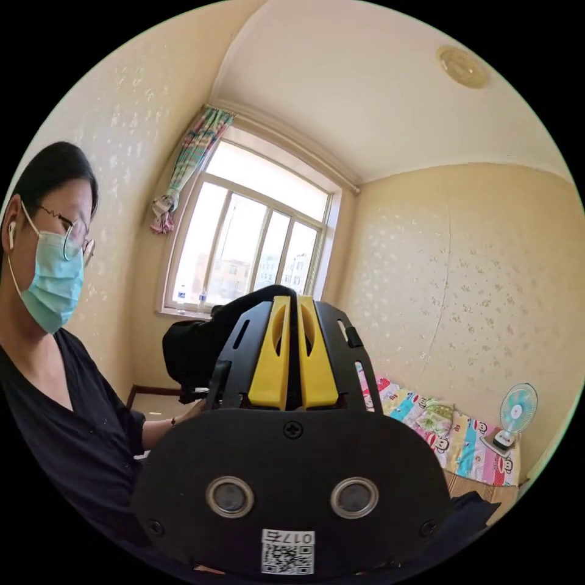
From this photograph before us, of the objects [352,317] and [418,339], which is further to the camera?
[352,317]

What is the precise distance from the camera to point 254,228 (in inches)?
67.23

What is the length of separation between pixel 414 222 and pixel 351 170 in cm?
115.1

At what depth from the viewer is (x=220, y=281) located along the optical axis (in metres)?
1.59

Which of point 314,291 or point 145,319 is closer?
point 145,319

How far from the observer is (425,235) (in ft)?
4.31

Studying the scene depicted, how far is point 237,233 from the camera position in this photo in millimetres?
1616

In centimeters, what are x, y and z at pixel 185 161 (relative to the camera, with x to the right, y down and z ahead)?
(-89.4, -113.8, 95.6)

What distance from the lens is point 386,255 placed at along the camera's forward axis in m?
1.68

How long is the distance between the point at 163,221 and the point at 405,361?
94.75 inches

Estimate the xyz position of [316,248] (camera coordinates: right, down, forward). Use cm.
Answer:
(29.8, -66.3, 215.6)

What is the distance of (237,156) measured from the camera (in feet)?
4.67

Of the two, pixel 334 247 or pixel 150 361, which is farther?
pixel 334 247

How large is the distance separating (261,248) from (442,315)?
186.9 centimetres

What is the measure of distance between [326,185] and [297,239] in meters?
0.90

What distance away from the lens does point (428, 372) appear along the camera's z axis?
1.11m

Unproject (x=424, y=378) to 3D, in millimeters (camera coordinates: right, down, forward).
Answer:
(1133, 682, 1130)

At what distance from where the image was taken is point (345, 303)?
80.94 inches

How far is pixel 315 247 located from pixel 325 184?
2.925 ft

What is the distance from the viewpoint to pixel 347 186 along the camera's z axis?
2.00m

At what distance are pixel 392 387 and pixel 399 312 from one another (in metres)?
0.71
